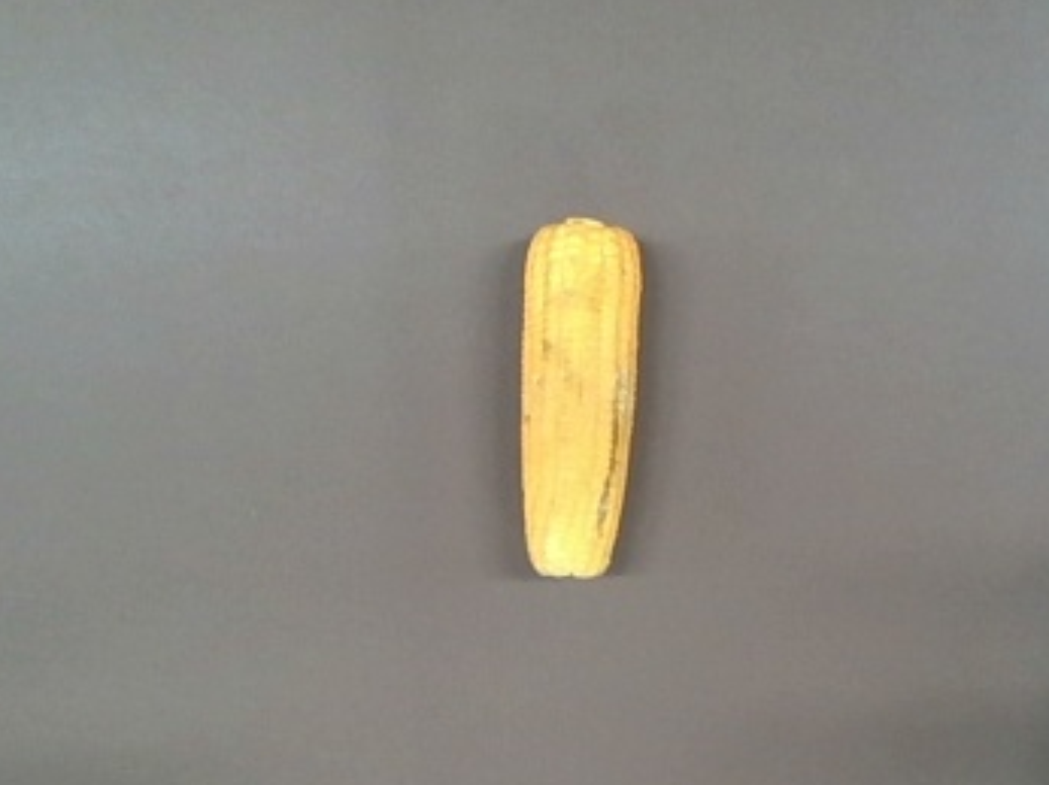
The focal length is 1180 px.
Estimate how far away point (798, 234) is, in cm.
53.0
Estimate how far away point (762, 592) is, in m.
0.57
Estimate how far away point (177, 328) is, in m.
0.54
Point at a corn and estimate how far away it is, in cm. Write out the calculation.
Position in the image: (580, 274)
Edges: (570, 577), (586, 220)
Size in pixels = sqrt((586 - 570)**2 + (577 - 220)**2) = 357 px
True size ~ 15.5 cm
Distance from the camera = focal length * true size / size in pixels = 1180 * 15.5 / 357 = 51.2 cm
